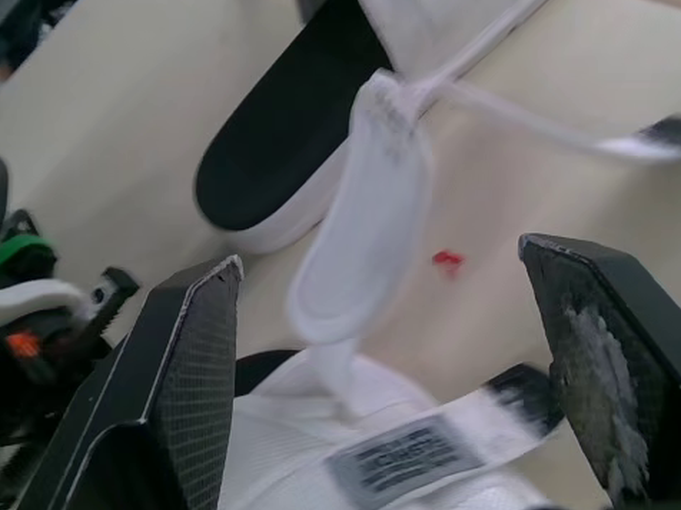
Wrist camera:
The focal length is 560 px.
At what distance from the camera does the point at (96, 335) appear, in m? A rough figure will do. 0.23 metres.
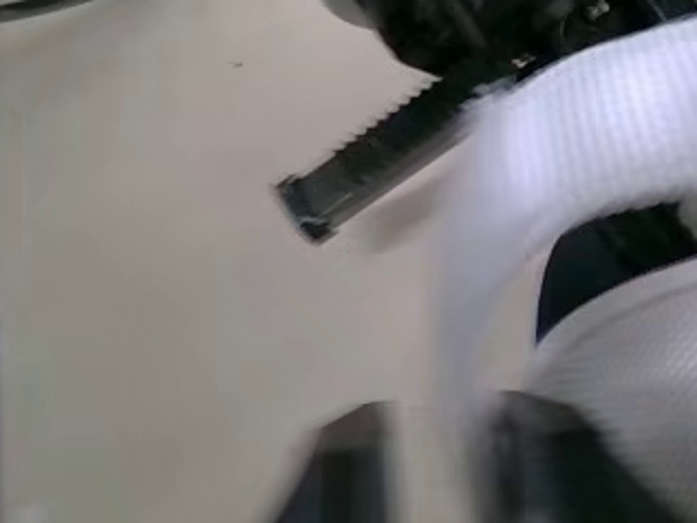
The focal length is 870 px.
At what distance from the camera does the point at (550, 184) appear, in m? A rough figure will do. 0.08 metres.
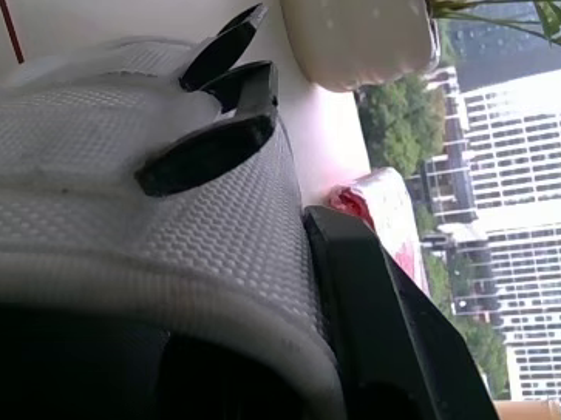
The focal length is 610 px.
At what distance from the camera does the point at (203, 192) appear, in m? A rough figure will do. 0.07 metres.
